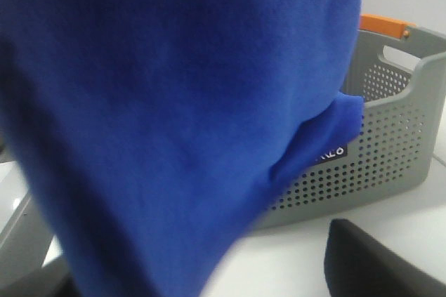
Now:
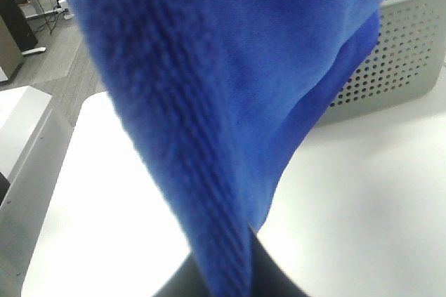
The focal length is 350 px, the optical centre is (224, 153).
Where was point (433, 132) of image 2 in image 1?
[431, 225]
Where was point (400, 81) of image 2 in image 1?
[393, 174]
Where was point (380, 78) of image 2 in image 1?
[373, 171]
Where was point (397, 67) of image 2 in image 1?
[388, 160]
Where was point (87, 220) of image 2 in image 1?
out of view
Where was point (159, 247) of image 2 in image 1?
out of view
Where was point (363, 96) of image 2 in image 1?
[358, 188]
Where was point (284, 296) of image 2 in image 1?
on the gripper
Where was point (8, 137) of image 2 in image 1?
out of view
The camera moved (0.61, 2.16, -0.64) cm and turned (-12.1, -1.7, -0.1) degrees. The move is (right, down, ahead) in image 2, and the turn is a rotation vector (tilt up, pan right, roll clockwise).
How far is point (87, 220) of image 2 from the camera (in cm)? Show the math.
Match in image 1: out of view, so can't triangulate
Depth by eye ≈ 42.7 cm
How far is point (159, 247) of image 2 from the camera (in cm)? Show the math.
Match in image 1: out of view, so can't triangulate
Depth by eye ≈ 37.8 cm
